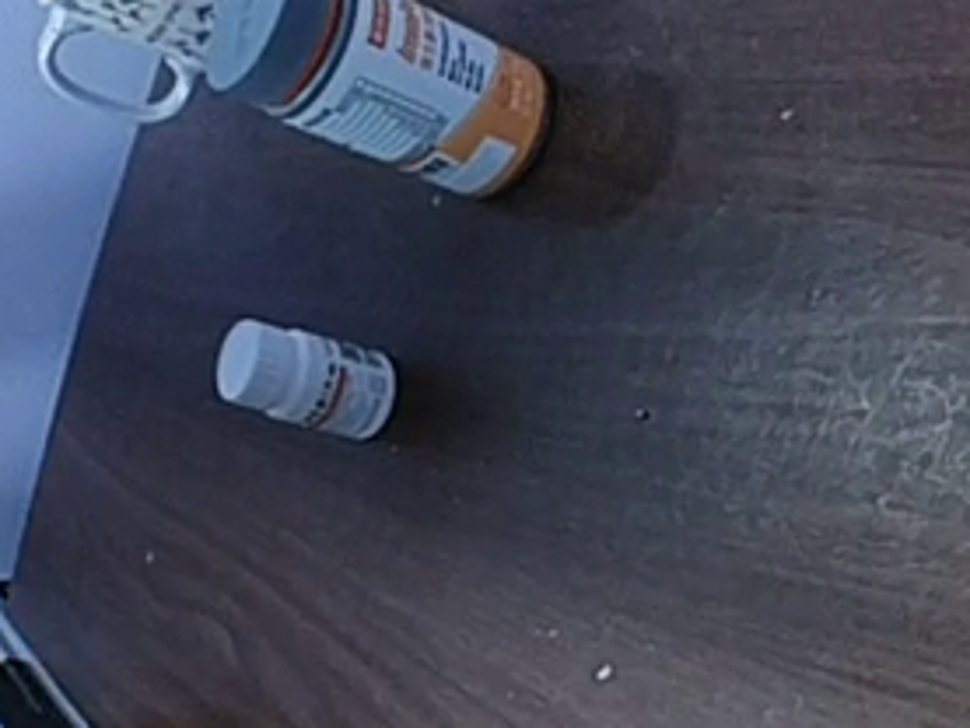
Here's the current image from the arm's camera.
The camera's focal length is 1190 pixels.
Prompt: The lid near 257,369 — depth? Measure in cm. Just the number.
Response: 39

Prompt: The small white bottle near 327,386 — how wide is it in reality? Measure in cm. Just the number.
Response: 3

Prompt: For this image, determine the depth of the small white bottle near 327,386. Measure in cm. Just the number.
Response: 41

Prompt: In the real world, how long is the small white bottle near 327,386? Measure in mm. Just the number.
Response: 64

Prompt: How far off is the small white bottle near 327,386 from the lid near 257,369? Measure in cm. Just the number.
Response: 3

